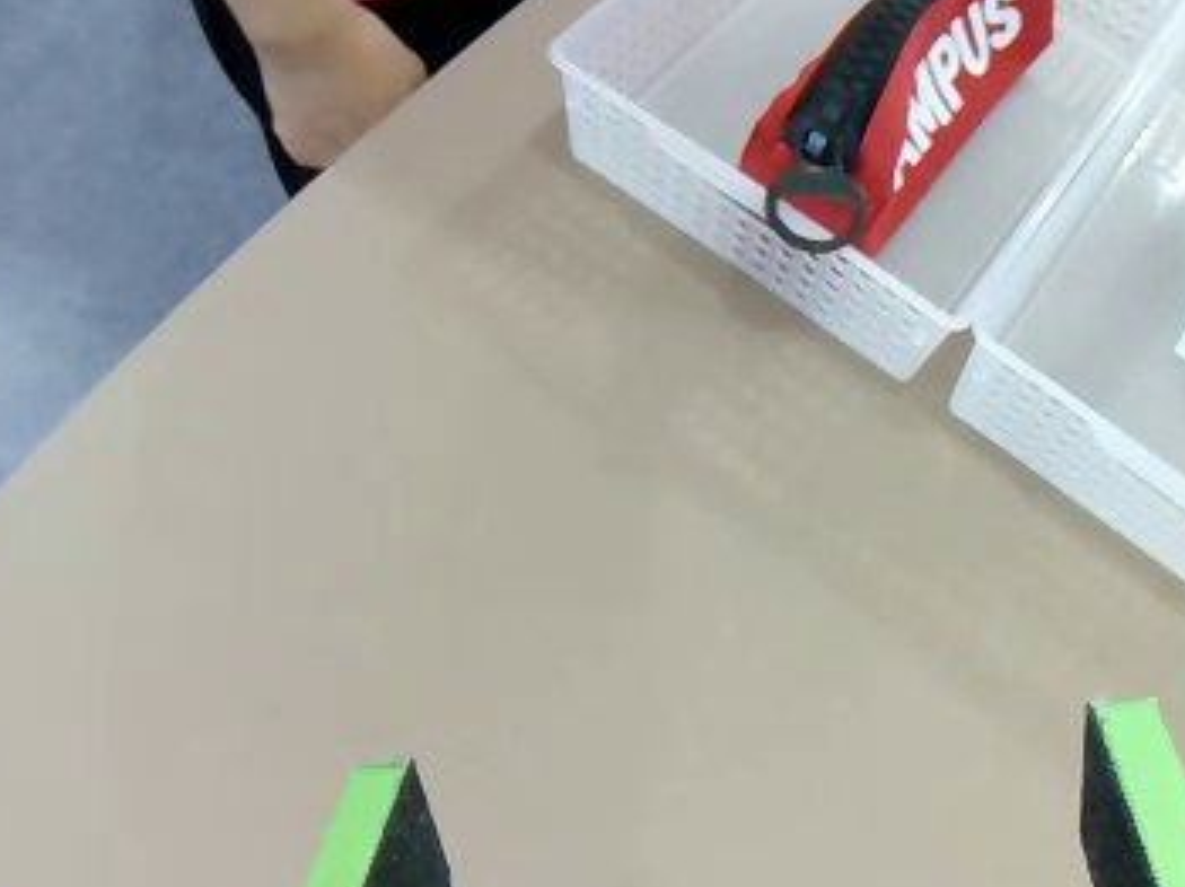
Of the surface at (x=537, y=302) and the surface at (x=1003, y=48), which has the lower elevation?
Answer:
The surface at (x=537, y=302) is lower.
